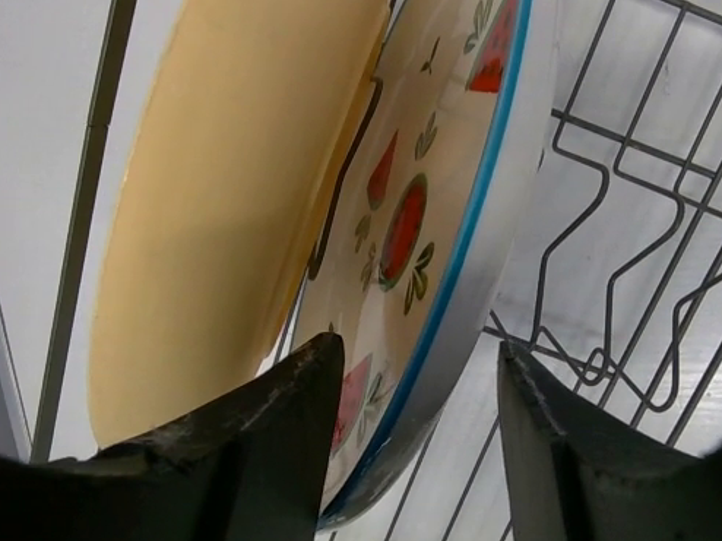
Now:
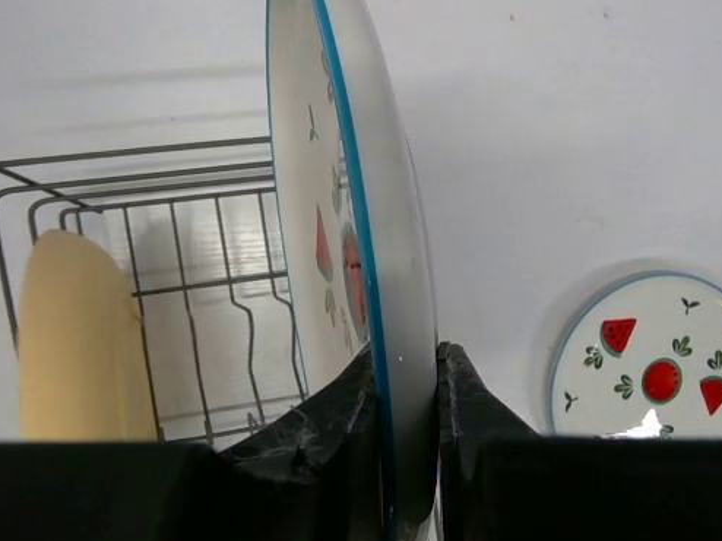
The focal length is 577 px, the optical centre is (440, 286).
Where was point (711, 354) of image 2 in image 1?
out of view
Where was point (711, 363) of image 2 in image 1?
out of view
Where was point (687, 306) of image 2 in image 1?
out of view
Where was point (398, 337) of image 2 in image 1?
moved
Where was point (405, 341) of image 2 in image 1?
moved
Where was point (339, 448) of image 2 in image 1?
on the gripper
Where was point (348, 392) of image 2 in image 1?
on the gripper
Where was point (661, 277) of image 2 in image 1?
out of view
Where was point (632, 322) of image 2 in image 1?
out of view
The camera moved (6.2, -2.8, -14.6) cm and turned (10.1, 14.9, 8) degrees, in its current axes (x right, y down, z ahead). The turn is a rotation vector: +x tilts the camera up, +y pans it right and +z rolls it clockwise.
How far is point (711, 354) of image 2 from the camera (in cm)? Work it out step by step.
Match in image 1: out of view, so can't triangulate
Depth by eye ≈ 50.7 cm
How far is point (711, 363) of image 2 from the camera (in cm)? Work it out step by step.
Match in image 1: out of view, so can't triangulate
Depth by eye ≈ 50.8 cm
